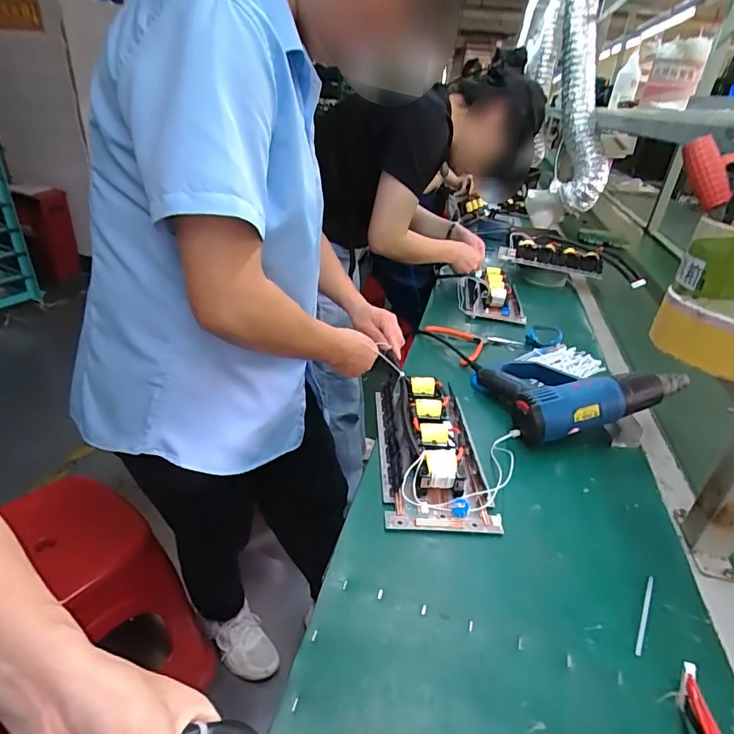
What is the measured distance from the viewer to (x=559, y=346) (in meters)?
0.988

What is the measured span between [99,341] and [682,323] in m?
0.650

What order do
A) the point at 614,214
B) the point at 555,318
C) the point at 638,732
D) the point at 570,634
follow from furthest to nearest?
the point at 614,214 > the point at 555,318 > the point at 570,634 > the point at 638,732

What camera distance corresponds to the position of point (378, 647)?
43.2 centimetres

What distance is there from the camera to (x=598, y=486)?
25.41 inches

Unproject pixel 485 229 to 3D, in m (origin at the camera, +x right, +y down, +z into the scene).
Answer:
(0.433, -0.503, 1.717)

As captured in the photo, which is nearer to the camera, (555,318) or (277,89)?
(277,89)

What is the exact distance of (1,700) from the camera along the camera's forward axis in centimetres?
23.9

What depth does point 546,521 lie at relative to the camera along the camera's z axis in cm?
58.5

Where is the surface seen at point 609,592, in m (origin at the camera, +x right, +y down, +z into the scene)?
(0.260, 0.242, 0.503)

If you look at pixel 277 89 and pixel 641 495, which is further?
pixel 641 495

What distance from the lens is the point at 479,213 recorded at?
1.892 meters

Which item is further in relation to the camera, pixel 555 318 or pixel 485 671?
pixel 555 318

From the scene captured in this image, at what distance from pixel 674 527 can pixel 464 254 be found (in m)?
0.782

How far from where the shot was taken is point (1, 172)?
199.4cm

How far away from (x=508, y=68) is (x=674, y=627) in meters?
1.087

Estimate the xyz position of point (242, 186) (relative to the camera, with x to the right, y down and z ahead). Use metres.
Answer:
(-0.116, -0.167, 0.436)

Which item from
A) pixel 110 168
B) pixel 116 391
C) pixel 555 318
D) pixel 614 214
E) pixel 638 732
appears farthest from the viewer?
pixel 614 214

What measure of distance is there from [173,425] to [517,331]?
763 millimetres

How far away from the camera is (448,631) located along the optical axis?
0.453 m

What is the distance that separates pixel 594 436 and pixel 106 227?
73.2cm

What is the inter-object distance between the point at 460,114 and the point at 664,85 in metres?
0.621

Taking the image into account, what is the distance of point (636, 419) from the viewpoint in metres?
0.748
